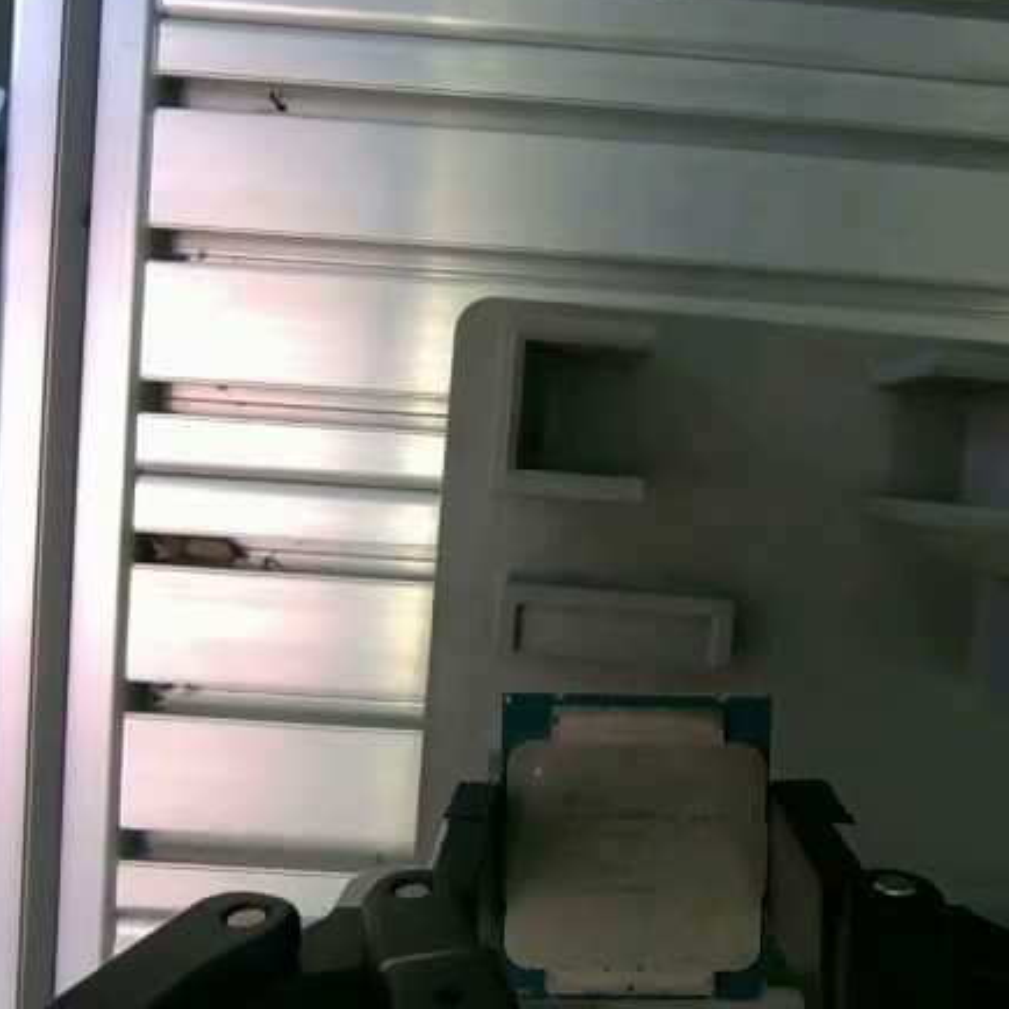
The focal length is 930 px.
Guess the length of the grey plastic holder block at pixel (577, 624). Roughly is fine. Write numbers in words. six centimetres
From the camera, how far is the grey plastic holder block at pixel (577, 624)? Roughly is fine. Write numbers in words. twenty-three centimetres
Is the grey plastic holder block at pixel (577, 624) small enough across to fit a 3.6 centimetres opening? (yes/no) yes
